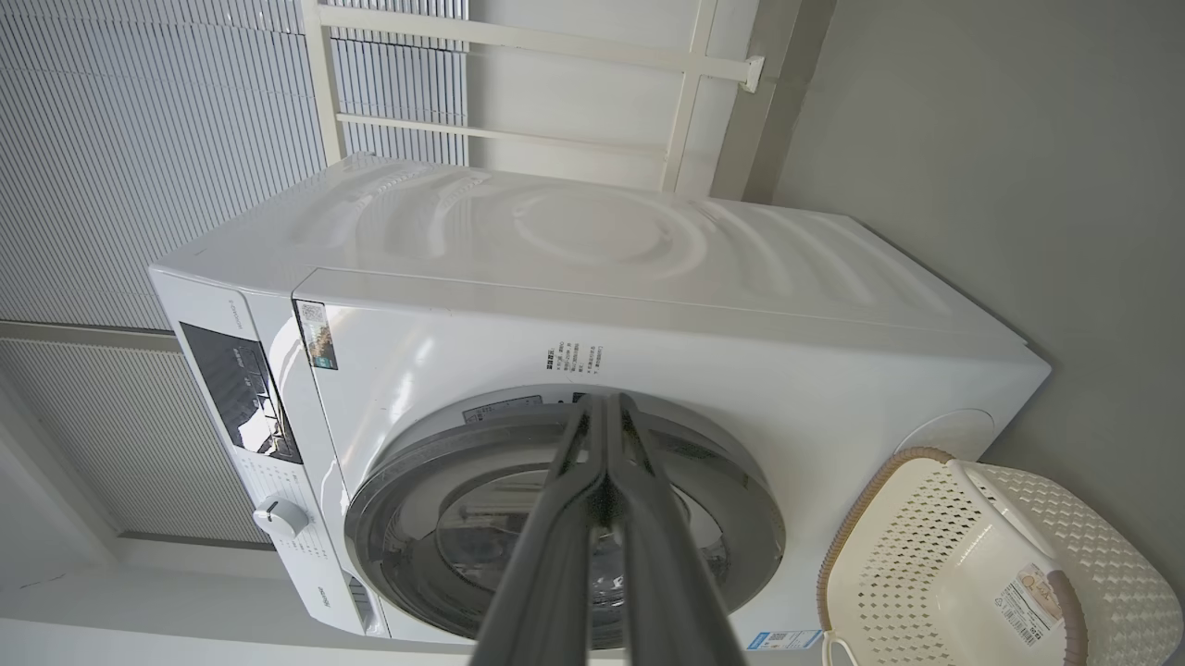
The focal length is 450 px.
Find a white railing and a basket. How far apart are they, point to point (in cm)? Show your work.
White railing: pixel (594, 52), depth ≈ 98.6 cm
Basket: pixel (944, 581), depth ≈ 51.4 cm
Gap in the image plane ≈ 99.1 cm
Depth gap = 98.6 - 51.4 = 47.2 cm
Straight-line distance = sqrt(gap in the image plane^2 + depth gap^2) = sqrt(99.1^2 + 47.2^2) = 109.8 cm
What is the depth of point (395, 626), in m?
0.666
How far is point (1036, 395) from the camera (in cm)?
43.8
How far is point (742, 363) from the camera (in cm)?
39.7
